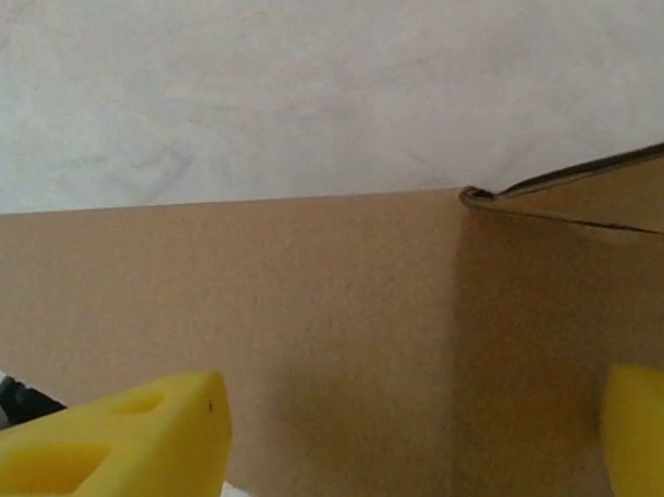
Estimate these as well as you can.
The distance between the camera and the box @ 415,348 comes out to 0.09 meters.
